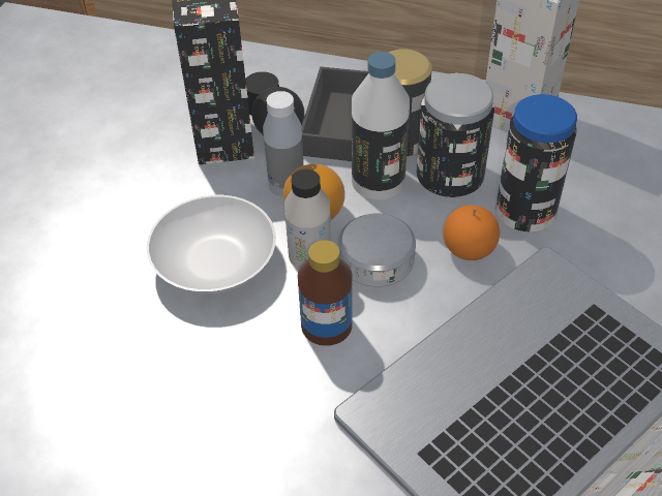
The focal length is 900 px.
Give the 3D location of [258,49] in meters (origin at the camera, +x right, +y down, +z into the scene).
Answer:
(-0.104, -0.283, 1.280)

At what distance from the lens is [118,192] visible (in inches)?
43.10

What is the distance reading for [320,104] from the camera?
1192mm

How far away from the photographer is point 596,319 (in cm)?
94.0

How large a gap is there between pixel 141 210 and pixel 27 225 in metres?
0.133

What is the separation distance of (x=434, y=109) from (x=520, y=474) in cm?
40.1

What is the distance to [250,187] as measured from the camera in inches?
43.17

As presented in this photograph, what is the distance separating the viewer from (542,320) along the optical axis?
0.941 meters

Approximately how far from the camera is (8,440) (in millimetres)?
873

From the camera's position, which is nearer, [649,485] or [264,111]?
[649,485]

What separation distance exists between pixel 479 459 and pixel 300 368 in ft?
0.666

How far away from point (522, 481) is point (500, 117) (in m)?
0.499

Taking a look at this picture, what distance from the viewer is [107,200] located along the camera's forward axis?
108.6cm

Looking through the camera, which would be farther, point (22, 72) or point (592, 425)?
point (22, 72)

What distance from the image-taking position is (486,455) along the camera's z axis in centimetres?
83.9

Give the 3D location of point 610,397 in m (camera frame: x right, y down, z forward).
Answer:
(0.273, 0.146, 0.878)

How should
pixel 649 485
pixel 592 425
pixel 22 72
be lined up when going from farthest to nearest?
pixel 22 72
pixel 592 425
pixel 649 485
